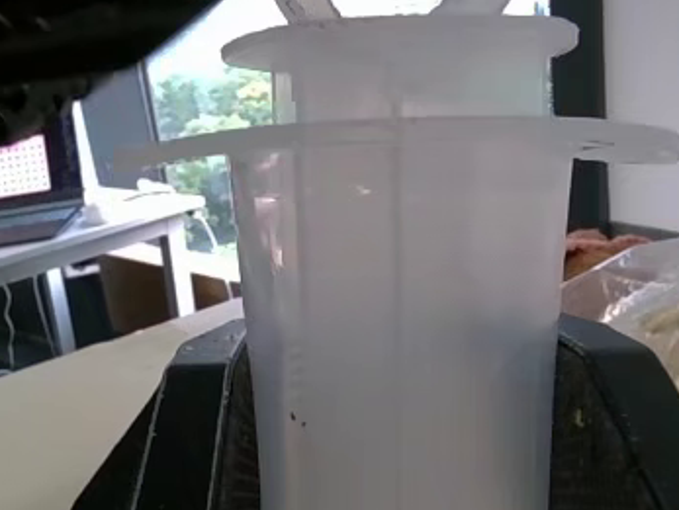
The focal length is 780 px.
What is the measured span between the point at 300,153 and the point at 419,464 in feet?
0.108

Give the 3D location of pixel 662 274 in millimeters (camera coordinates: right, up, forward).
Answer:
(188, -12, 464)

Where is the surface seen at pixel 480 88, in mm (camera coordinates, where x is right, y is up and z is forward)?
(13, 16, 77)

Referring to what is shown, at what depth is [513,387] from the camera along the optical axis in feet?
0.254

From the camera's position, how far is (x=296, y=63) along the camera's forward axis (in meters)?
0.077

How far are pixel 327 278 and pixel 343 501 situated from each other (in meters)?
0.024

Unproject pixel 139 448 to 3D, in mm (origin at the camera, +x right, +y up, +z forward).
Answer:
(-18, -18, 69)

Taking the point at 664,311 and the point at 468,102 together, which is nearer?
the point at 468,102

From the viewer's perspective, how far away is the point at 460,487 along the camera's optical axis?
0.078 meters

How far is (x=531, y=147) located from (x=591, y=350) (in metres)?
0.022

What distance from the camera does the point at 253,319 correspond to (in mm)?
82

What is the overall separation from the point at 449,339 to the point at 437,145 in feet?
0.061

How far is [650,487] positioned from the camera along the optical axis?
0.062 meters

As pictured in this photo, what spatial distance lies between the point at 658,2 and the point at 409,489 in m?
0.860

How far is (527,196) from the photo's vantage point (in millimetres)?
74

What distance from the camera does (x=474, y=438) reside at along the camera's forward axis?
7.7 cm

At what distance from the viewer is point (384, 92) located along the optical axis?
7.6cm

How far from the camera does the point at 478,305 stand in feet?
0.246
